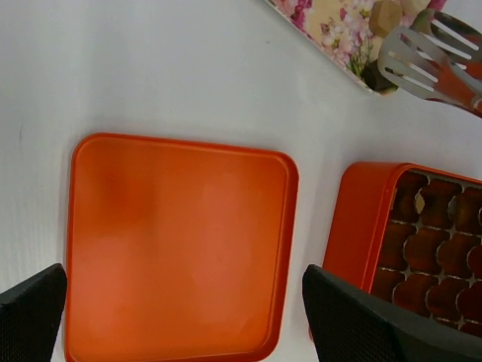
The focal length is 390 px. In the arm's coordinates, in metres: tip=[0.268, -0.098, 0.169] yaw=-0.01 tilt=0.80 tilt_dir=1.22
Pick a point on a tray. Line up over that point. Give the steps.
Tray: pixel (419, 234)
Spot straight below the gripper: (118, 226)
Error right in the image ≈ 0.256 m
Error up in the image ≈ -0.013 m
Image right, in the arm's axes = (cos(yaw), sin(yaw)) = (cos(-0.01), sin(-0.01)) = (1.000, -0.010)
Image up, in the arm's axes = (-sin(yaw), cos(yaw)) = (0.010, 1.000)
Move = error right · image right + error up · image up = 0.256 · (1.000, -0.010) + (-0.013) · (0.010, 1.000) = (0.256, -0.016) m
Goal = tip + move = (0.268, -0.098) + (0.256, -0.016) = (0.524, -0.114) m
Length of the move = √(0.256² + (-0.016)²) = 0.256 m
Lined up before moving (within 0.02 m)? 0.256 ≥ 0.02, so no
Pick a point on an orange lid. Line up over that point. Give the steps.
Orange lid: pixel (182, 225)
Spot straight below the gripper: (118, 226)
Error right in the image ≈ 0.050 m
Error up in the image ≈ 0.000 m
Image right, in the arm's axes = (cos(yaw), sin(yaw)) = (cos(-0.01), sin(-0.01)) = (1.000, -0.010)
Image up, in the arm's axes = (-sin(yaw), cos(yaw)) = (0.010, 1.000)
Move = error right · image right + error up · image up = 0.050 · (1.000, -0.010) + 0.000 · (0.010, 1.000) = (0.050, -0.001) m
Goal = tip + move = (0.268, -0.098) + (0.050, -0.001) = (0.318, -0.099) m
Length of the move = √(0.050² + (-0.001)²) = 0.050 m
Lined up before moving (within 0.02 m)? 0.050 ≥ 0.02, so no
